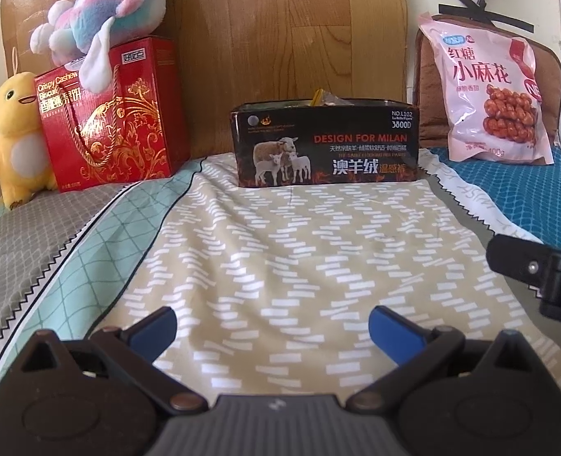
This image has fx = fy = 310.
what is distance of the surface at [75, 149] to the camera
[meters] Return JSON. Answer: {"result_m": 0.364}
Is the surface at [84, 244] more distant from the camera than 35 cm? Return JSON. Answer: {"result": false}
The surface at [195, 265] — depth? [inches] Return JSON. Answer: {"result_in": 7.9}
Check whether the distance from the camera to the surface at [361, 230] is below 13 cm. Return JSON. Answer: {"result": false}
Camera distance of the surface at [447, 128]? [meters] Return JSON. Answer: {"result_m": 0.439}
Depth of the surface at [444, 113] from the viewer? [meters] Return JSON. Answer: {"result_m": 0.429}
